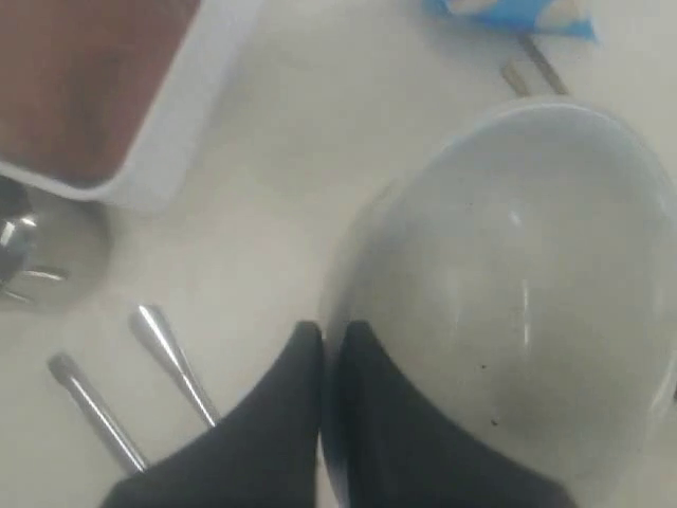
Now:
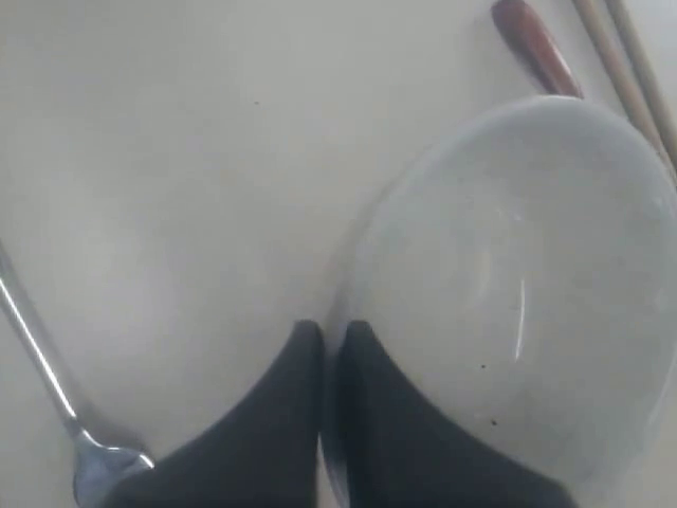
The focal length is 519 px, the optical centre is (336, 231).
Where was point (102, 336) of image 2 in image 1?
hidden
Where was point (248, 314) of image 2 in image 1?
hidden
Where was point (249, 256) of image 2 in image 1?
hidden
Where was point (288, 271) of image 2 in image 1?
hidden
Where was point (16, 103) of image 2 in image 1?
[207, 308]
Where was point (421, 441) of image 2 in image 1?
on the gripper
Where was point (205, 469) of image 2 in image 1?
on the gripper
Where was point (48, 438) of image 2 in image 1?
out of view
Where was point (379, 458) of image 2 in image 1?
on the gripper
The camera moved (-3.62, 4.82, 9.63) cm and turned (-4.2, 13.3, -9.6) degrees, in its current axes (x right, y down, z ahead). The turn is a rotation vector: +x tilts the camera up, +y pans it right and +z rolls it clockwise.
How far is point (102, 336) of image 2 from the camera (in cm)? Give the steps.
In image 1: hidden, so can't triangulate
Depth ~ 17.9 cm
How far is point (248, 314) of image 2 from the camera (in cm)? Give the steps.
In image 1: hidden, so can't triangulate
Depth ~ 19.2 cm
